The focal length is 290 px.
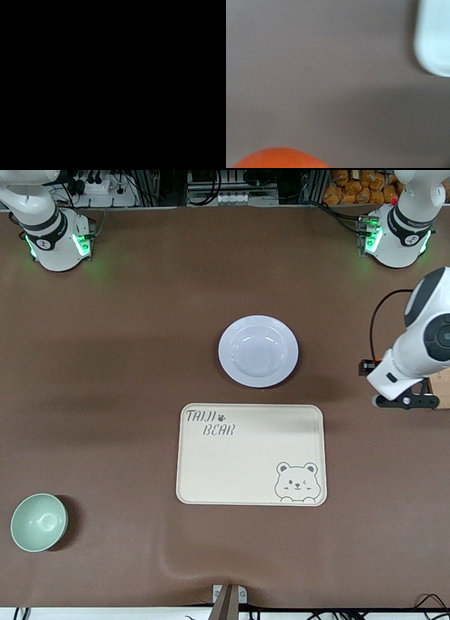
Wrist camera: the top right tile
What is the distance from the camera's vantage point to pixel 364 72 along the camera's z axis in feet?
0.967

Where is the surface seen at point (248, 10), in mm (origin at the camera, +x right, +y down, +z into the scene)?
(-85, -71, 271)

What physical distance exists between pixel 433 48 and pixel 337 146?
14.0 cm

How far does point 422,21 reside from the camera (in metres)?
0.279

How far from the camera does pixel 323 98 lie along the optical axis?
30.2 centimetres

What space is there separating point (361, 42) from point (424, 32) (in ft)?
0.185

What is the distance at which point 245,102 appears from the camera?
0.299 m

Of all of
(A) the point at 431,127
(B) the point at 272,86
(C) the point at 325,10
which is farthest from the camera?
(A) the point at 431,127

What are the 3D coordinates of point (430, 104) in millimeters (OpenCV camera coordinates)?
(94, 21, 308)

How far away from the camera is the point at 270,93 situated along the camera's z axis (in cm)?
29.7

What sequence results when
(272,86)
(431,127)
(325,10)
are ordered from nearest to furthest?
(325,10)
(272,86)
(431,127)

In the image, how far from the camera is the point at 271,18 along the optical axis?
27.4 cm

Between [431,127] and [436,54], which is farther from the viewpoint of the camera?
[431,127]

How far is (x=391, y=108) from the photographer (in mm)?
308

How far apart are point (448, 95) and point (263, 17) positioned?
199 millimetres

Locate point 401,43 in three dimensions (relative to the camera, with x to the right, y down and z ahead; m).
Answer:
(0.059, -0.038, 0.288)

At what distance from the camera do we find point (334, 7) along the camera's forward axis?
0.901 ft

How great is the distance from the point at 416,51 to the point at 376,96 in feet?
0.189

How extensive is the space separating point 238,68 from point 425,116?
0.201m

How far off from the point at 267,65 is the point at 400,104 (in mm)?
142

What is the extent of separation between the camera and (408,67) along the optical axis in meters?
0.296
